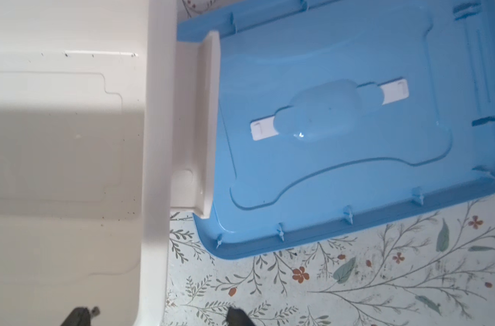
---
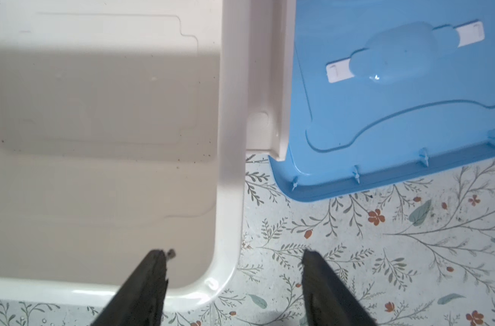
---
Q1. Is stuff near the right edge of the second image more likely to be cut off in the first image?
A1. no

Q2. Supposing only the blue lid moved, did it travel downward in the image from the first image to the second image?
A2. no

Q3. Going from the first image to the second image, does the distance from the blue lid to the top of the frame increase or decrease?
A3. decrease

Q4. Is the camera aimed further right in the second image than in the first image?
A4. no

